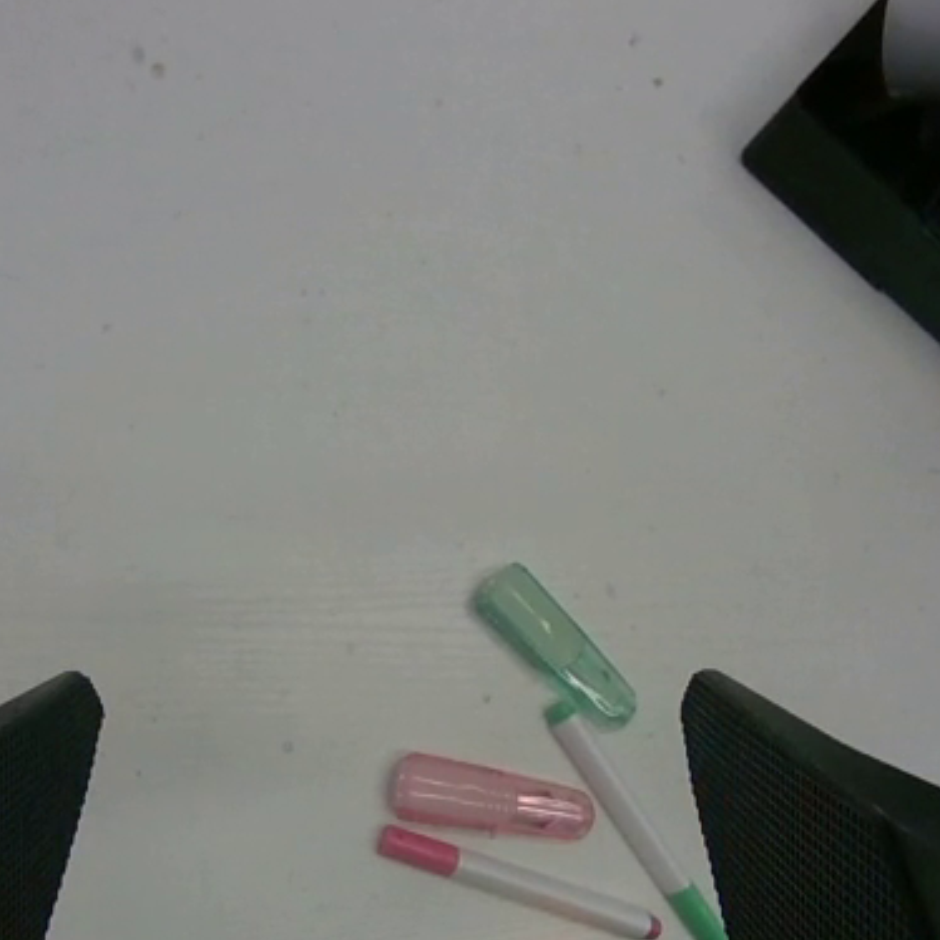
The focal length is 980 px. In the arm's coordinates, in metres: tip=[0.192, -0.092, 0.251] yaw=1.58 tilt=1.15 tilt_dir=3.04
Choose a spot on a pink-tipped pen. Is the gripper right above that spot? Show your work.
Pink-tipped pen: at (519, 883)
Where the gripper would land: (247, 822)
Error right in the picture ≈ 0.107 m
Error up in the picture ≈ -0.022 m
Picture right, in the arm's axes = (cos(yaw), sin(yaw)) = (cos(1.58), sin(1.58)) = (-0.009, 1.000)
Picture up, in the arm's axes = (-sin(yaw), cos(yaw)) = (-1.000, -0.009)
Move = error right * picture right + error up * picture up = 0.107 * (-0.009, 1.000) + (-0.022) * (-1.000, -0.009) = (0.021, 0.107) m
Target = tip + move = (0.192, -0.092) + (0.021, 0.107) = (0.213, 0.015) m
Distance to move = sqrt(0.021^2 + 0.107^2) = 0.109 m
Lined up (within 0.02 m)? 0.109 >= 0.02, so no
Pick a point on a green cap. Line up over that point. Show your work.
Green cap: at (556, 644)
Where the gripper would land: (247, 822)
Error right in the picture ≈ 0.124 m
Error up in the picture ≈ 0.076 m
Picture right, in the arm's axes = (cos(yaw), sin(yaw)) = (cos(1.58), sin(1.58)) = (-0.009, 1.000)
Picture up, in the arm's axes = (-sin(yaw), cos(yaw)) = (-1.000, -0.009)
Move = error right * picture right + error up * picture up = 0.124 * (-0.009, 1.000) + 0.076 * (-1.000, -0.009) = (-0.077, 0.123) m
Target = tip + move = (0.192, -0.092) + (-0.077, 0.123) = (0.115, 0.031) m
Distance to move = sqrt((-0.077)^2 + 0.123^2) = 0.145 m
Already lined up (within 0.02 m)? 0.145 >= 0.02, so no
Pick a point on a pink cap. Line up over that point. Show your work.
Pink cap: at (491, 797)
Where the gripper would land: (247, 822)
Error right in the picture ≈ 0.095 m
Error up in the picture ≈ 0.011 m
Picture right, in the arm's axes = (cos(yaw), sin(yaw)) = (cos(1.58), sin(1.58)) = (-0.009, 1.000)
Picture up, in the arm's axes = (-sin(yaw), cos(yaw)) = (-1.000, -0.009)
Move = error right * picture right + error up * picture up = 0.095 * (-0.009, 1.000) + 0.011 * (-1.000, -0.009) = (-0.012, 0.095) m
Target = tip + move = (0.192, -0.092) + (-0.012, 0.095) = (0.180, 0.003) m
Distance to move = sqrt((-0.012)^2 + 0.095^2) = 0.096 m
Already lined up (within 0.02 m)? 0.096 >= 0.02, so no
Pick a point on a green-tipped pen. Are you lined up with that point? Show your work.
Green-tipped pen: at (632, 830)
Where the gripper would land: (247, 822)
Error right in the picture ≈ 0.158 m
Error up in the picture ≈ 0.000 m
Picture right, in the arm's axes = (cos(yaw), sin(yaw)) = (cos(1.58), sin(1.58)) = (-0.009, 1.000)
Picture up, in the arm's axes = (-sin(yaw), cos(yaw)) = (-1.000, -0.009)
Move = error right * picture right + error up * picture up = 0.158 * (-0.009, 1.000) + 0.000 * (-1.000, -0.009) = (-0.001, 0.158) m
Target = tip + move = (0.192, -0.092) + (-0.001, 0.158) = (0.191, 0.066) m
Distance to move = sqrt((-0.001)^2 + 0.158^2) = 0.158 m
Lined up (within 0.02 m)? 0.158 >= 0.02, so no
